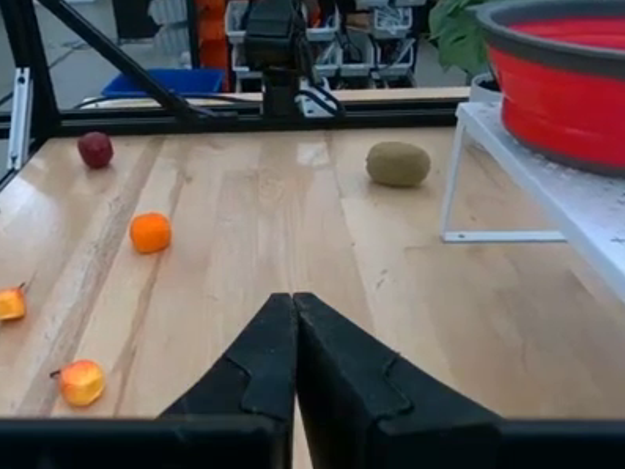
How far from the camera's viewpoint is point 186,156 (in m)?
0.680

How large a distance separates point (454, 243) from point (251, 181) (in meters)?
0.246

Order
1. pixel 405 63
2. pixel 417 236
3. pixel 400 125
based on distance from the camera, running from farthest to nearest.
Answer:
pixel 405 63 > pixel 400 125 > pixel 417 236

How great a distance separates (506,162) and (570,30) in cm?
13.8

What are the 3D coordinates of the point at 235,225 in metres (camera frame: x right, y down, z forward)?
(-0.083, -0.009, 0.535)

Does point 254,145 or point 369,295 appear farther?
point 254,145

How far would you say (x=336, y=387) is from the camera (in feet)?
0.240

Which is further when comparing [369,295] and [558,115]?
[369,295]

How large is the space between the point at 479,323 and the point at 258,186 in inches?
11.81

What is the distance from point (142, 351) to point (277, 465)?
37.1cm

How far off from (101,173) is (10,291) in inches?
10.78

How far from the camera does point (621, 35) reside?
1.381ft

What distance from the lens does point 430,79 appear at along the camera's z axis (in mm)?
2475

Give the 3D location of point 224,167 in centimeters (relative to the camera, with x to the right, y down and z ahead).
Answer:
(-11.6, -8.7, 65.3)

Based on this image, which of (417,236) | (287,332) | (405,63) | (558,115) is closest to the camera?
(287,332)

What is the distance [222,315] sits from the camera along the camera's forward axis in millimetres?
417

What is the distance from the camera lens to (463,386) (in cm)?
37.0

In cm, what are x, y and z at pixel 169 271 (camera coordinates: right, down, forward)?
(-13.5, 3.5, 46.5)

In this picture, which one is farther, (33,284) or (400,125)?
(400,125)

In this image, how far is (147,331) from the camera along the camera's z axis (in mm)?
397

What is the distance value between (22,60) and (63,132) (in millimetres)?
118

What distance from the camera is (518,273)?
48.5cm

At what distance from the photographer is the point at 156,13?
2643 millimetres
